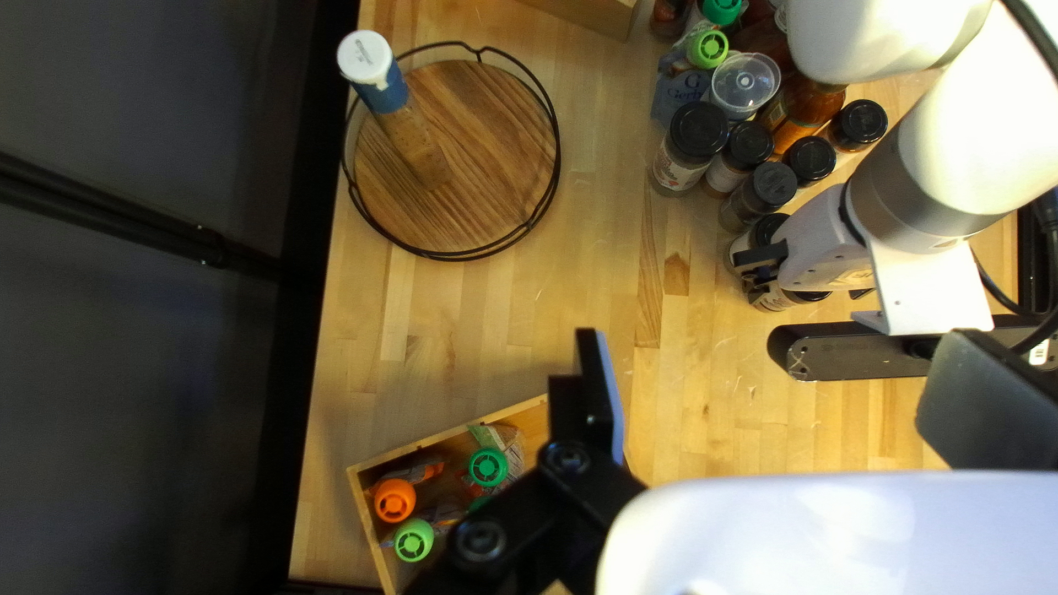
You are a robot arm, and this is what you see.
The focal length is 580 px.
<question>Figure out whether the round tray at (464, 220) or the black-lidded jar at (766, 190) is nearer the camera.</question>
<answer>the black-lidded jar</answer>
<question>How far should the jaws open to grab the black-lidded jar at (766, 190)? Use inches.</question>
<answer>1.5in</answer>
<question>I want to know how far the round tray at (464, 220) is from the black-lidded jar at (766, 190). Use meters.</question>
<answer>0.309m</answer>
